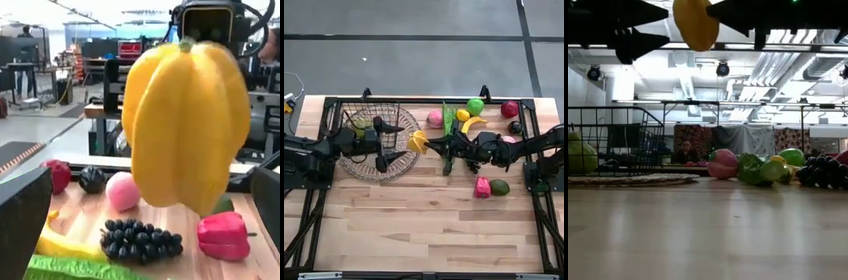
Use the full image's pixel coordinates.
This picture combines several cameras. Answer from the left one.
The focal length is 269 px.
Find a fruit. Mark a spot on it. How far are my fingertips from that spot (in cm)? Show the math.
Where the fingertips would meet: at (158, 180), depth ≈ 11.0 cm
Fruit: at (186, 124), depth ≈ 11.9 cm
Forward = object depth - fingertip depth = 11.9 - 11.0 = 0.9 cm
Right of the fingertips ≈ 1.3 cm
Down from the fingertips ≈ -2.3 cm
Straight-line distance = √(forward² + right² + down²) = √(0.9² + 1.3² + (-2.3)²) = 2.8 cm
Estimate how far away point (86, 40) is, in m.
5.48
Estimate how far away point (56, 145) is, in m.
3.53
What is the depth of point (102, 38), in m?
5.46
